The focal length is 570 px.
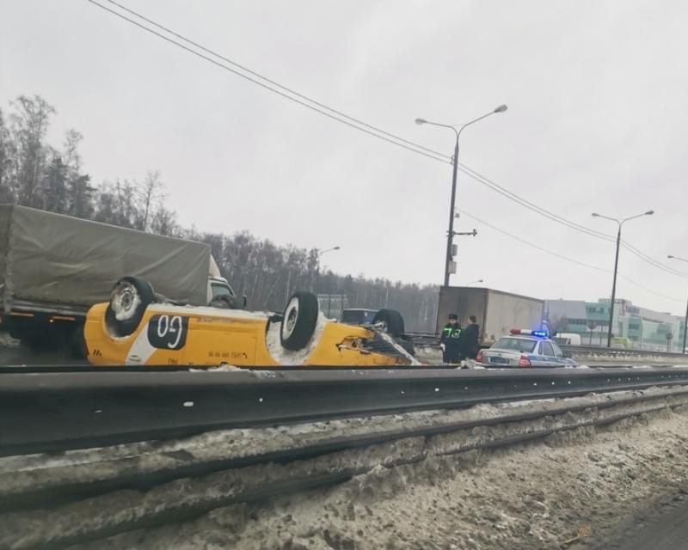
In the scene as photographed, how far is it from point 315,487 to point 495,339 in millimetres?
20759

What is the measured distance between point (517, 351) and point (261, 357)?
31.3ft

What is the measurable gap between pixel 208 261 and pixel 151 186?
55253 millimetres

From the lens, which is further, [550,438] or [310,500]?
[550,438]

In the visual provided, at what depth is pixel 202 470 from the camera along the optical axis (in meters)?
2.86

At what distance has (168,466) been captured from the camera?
8.82 ft

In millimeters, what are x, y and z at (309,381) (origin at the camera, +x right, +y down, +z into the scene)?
(-215, 660, 3486)

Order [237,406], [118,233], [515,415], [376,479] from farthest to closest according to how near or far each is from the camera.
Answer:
[118,233]
[515,415]
[376,479]
[237,406]

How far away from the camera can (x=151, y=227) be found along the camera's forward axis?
67875mm

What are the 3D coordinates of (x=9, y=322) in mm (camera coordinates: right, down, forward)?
(-6894, 985, 11664)

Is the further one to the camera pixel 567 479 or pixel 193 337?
pixel 193 337

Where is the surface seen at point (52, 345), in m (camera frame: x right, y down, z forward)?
(-6.39, 1.53, 12.37)

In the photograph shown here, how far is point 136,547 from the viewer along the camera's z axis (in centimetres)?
254

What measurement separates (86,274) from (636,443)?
11089mm

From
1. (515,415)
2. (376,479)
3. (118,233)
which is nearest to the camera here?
(376,479)

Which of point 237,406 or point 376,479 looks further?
point 376,479

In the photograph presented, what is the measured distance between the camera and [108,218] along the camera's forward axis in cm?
6444

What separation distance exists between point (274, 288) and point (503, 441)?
61403 millimetres

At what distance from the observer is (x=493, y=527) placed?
4.01 meters

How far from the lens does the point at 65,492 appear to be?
2346mm

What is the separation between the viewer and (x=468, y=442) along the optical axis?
4.88m

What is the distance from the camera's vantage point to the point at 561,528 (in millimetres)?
4273

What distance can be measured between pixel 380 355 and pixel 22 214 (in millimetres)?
9240
